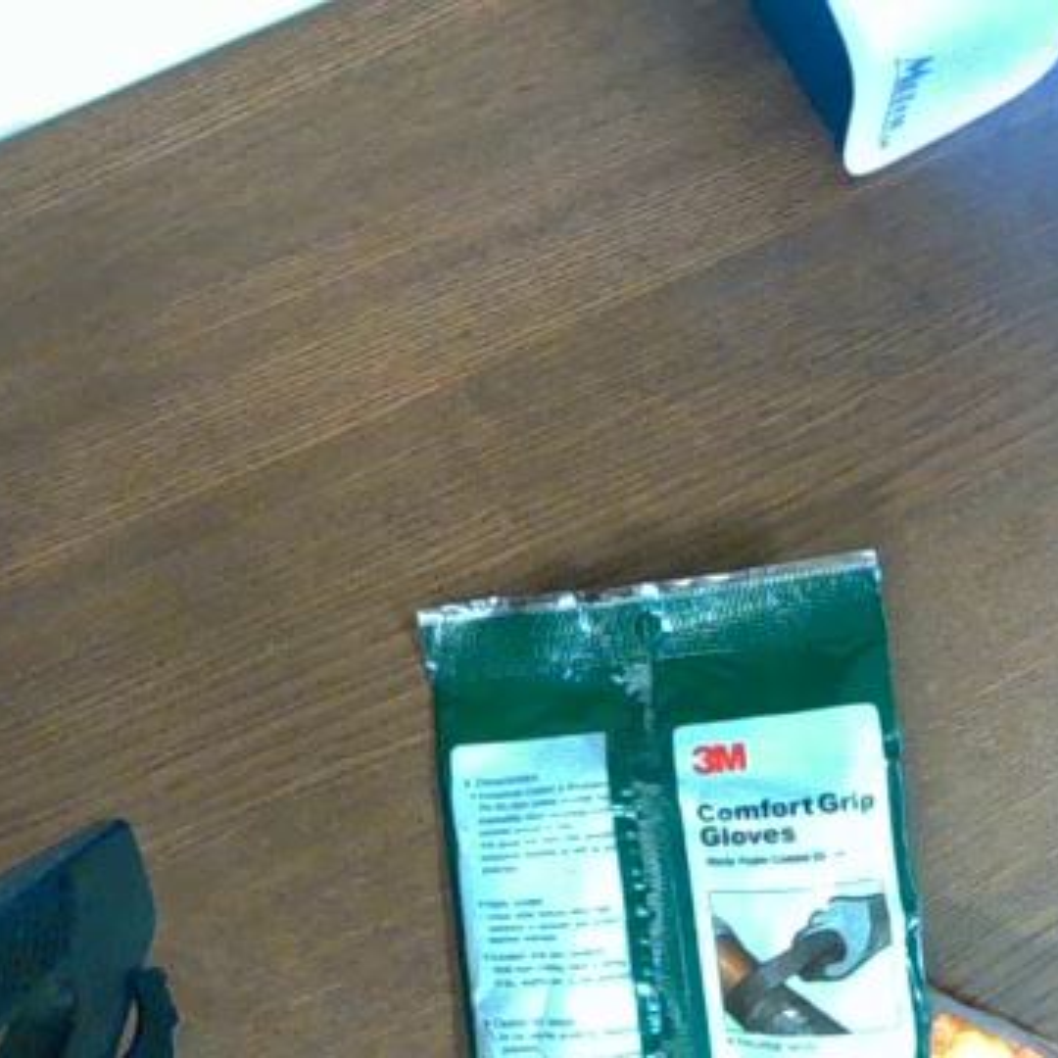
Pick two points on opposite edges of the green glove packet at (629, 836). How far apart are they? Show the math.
Real span: about 13.8 cm
Edge pixels: (446, 859), (907, 803)
Span in the image = sqrt((907 - 446)^2 + (859 - 803)^2) = 464 px
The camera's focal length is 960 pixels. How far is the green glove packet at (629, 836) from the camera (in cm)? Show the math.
Depth = focal length * real span / span in the image = 960 * 13.8 / 464 = 28.6 cm
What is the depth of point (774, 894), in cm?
27.3
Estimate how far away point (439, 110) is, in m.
0.336
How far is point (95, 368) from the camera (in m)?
0.322
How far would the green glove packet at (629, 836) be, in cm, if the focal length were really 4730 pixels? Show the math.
Depth = focal length * real span / span in the image = 4730 * 13.8 / 464 = 140.7 cm
